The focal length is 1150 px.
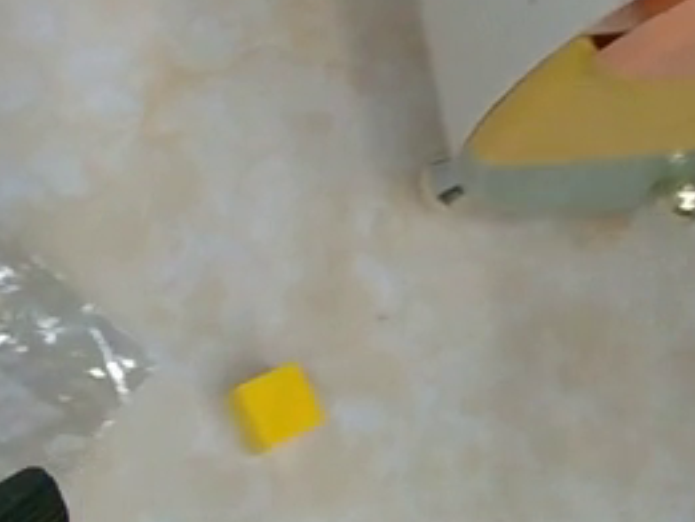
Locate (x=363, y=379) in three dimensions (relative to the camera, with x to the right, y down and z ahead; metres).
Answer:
(0.007, 0.047, 0.454)

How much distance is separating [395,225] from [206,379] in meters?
0.103

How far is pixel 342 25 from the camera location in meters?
0.496

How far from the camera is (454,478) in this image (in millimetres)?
454

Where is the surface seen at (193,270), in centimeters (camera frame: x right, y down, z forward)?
(-5.9, 0.4, 44.6)

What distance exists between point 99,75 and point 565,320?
0.215 m

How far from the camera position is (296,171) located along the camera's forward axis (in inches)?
18.51

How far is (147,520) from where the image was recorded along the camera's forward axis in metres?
0.414

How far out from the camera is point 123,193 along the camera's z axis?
17.57 inches

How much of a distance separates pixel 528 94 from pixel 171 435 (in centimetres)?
18.3

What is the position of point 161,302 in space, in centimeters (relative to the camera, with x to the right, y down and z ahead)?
(-7.0, 1.6, 43.9)

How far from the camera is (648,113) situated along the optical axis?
1.186 ft

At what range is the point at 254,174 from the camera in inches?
18.29

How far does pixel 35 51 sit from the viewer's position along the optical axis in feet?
1.479

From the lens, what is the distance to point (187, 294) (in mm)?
443

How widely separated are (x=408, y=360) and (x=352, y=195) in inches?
2.81

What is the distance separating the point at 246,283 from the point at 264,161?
0.052 m
